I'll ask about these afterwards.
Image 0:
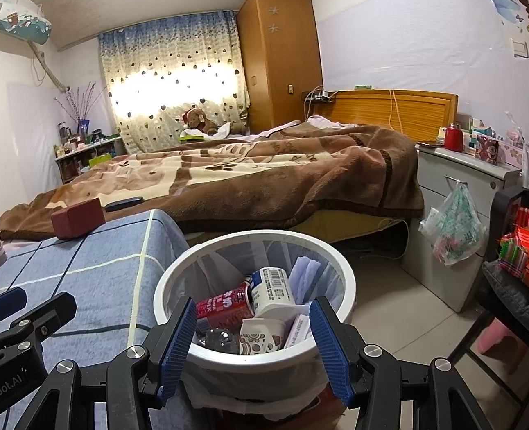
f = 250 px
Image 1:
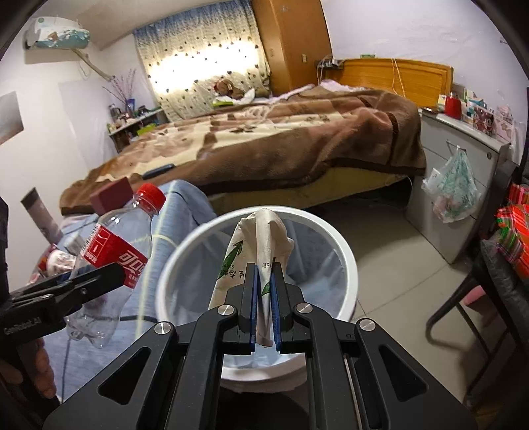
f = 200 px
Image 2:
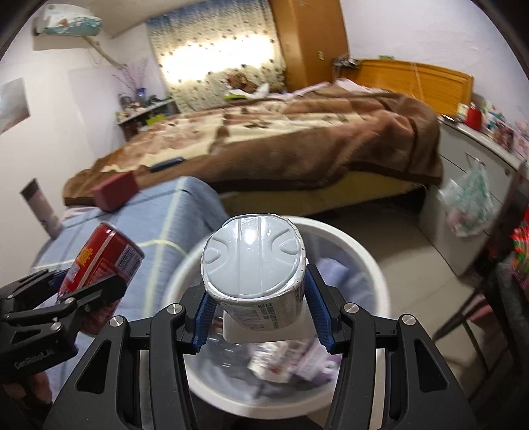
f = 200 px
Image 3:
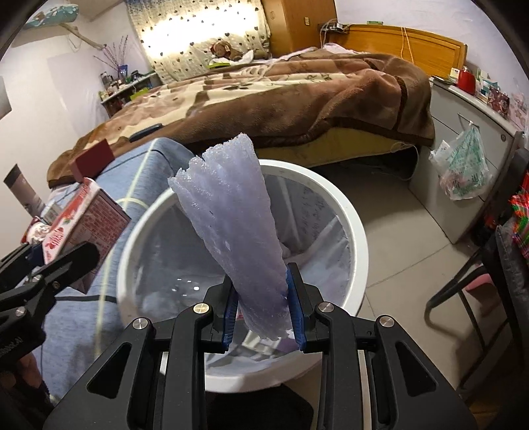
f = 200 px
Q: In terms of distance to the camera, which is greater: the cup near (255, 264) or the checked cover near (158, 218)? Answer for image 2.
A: Between the cup near (255, 264) and the checked cover near (158, 218), the greater distance from the camera belongs to the checked cover.
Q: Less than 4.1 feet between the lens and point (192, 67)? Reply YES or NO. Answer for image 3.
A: NO
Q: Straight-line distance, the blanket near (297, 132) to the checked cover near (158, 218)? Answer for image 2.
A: Straight-line distance, the blanket near (297, 132) to the checked cover near (158, 218): 1.7 feet.
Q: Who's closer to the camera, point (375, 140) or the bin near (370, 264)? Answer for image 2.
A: Measured from the camera, the closer of point (375, 140) and the bin near (370, 264) is the bin near (370, 264).
